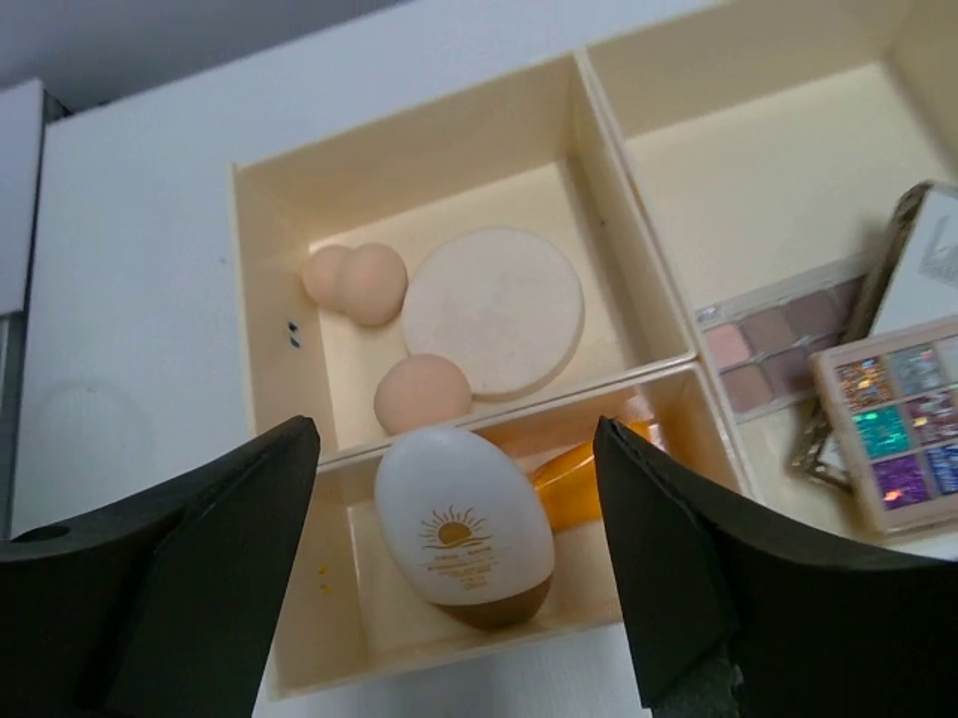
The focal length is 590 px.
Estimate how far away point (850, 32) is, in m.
0.274
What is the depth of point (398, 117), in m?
0.262
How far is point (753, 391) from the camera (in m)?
0.253
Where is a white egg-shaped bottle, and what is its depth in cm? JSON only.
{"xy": [467, 531], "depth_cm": 20.2}
